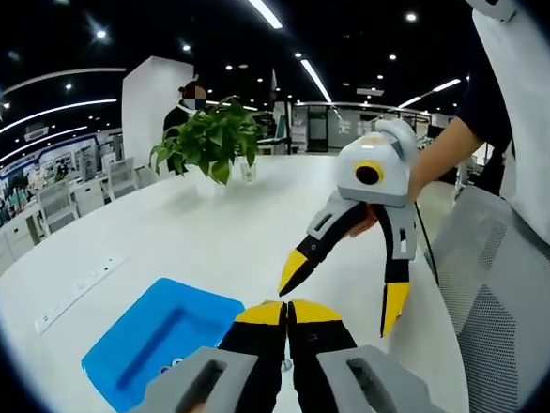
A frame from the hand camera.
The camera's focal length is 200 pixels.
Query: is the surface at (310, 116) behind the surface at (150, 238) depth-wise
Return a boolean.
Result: true
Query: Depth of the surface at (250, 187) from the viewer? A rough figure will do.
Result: 77 centimetres
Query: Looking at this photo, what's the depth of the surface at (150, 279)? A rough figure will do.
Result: 27 centimetres
